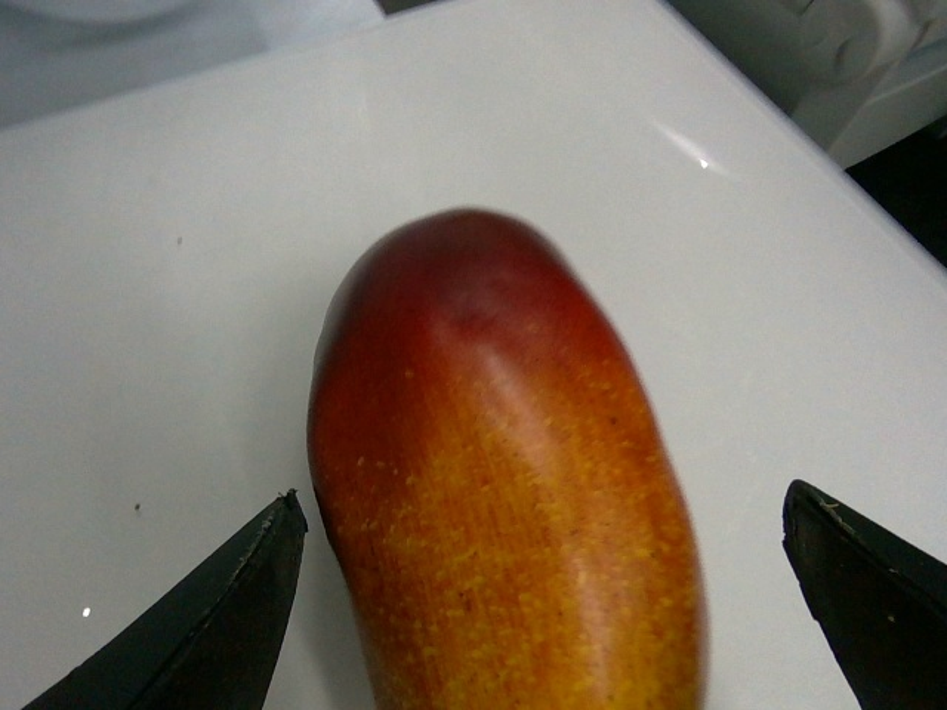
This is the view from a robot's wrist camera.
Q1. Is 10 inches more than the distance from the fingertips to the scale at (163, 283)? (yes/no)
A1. yes

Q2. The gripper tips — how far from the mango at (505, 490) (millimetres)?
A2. 22 millimetres

